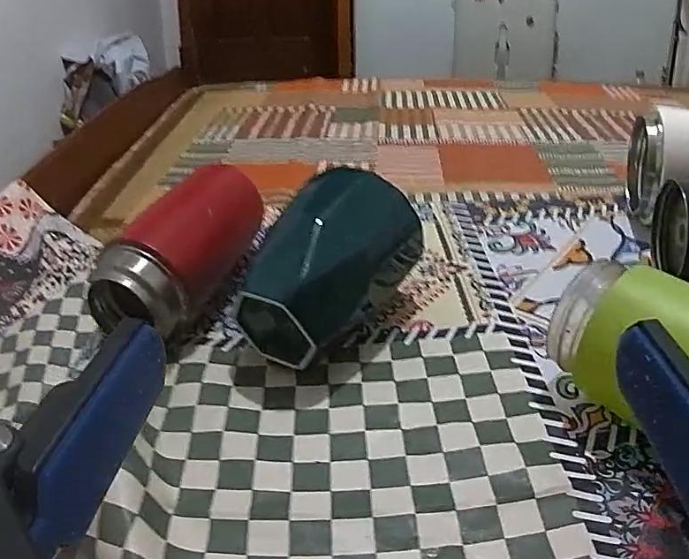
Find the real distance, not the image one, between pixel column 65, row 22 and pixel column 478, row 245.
About 6.3 feet.

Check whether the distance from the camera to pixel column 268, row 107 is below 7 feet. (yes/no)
Yes.

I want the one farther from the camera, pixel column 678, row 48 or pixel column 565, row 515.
Looks like pixel column 678, row 48.

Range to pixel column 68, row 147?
About 2.5 feet.

